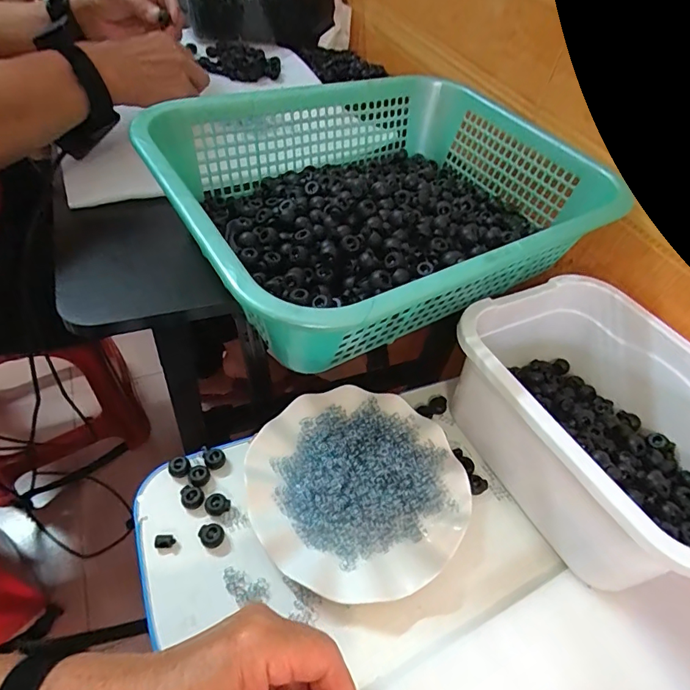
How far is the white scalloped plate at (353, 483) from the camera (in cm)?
38.8
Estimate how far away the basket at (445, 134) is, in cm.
42.3
